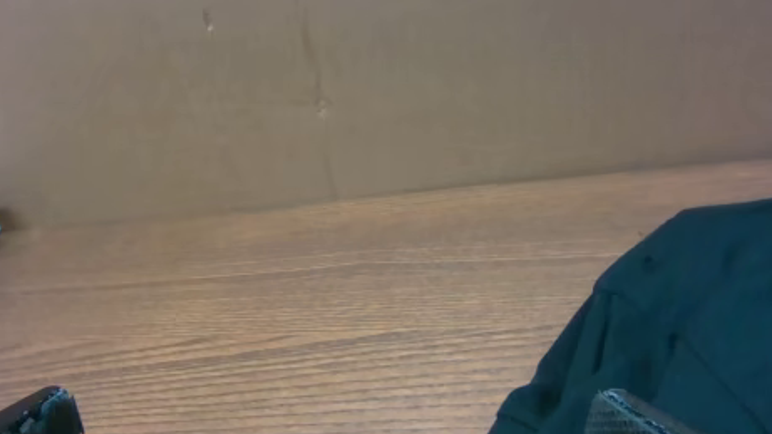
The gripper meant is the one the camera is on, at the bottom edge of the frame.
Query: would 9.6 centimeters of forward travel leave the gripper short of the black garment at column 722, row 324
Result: yep
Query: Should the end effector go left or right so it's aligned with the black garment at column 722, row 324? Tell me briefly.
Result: Looks like right.
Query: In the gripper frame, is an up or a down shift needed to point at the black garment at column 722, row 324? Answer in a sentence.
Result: Move the gripper down.
